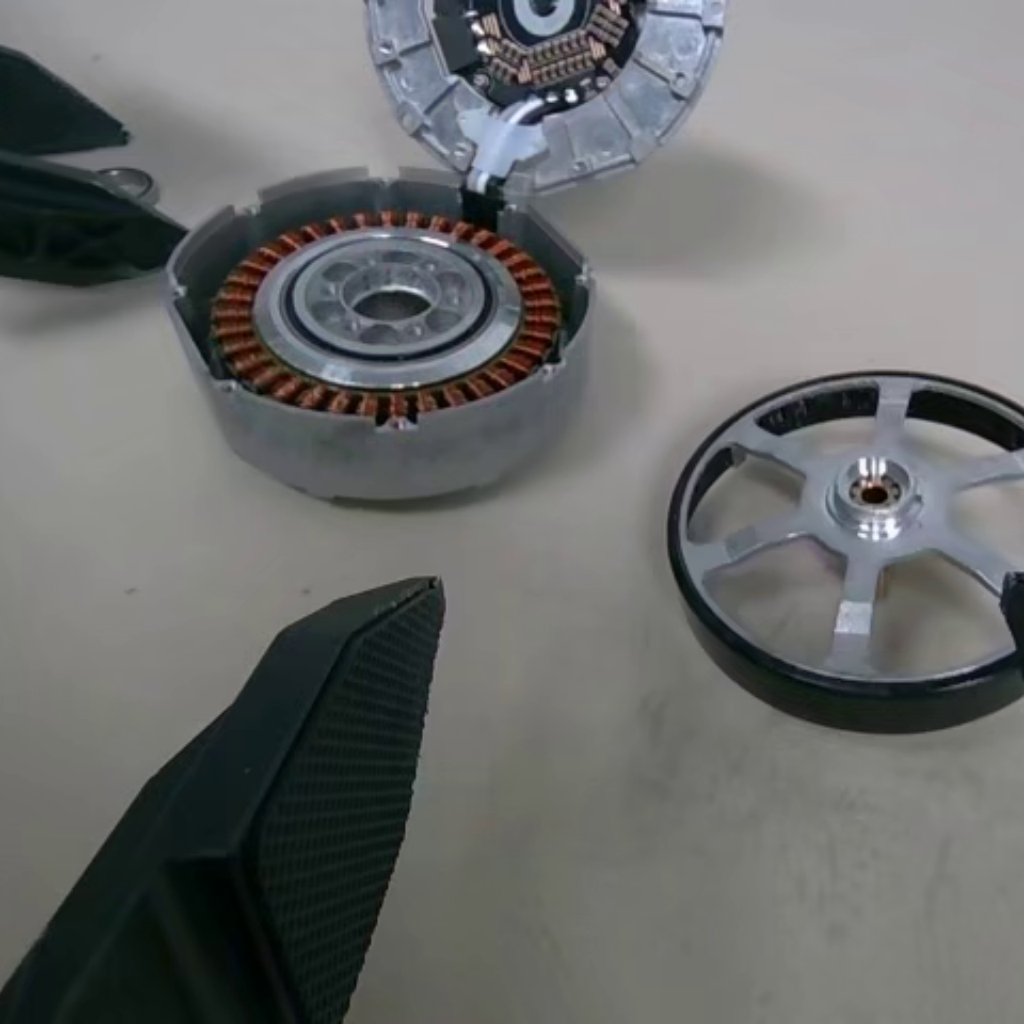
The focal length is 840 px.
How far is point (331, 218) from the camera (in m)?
0.21
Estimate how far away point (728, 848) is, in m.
0.14
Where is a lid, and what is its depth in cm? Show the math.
Location: (542, 97)
Opposite edges: (391, 100), (696, 100)
Size in the image = 696 - 391 = 305 px
Actual size ≈ 7.8 cm
Distance = focal length * actual size / size in the image = 840 * 7.8 / 305 = 21.5 cm
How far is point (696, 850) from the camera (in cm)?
14.2
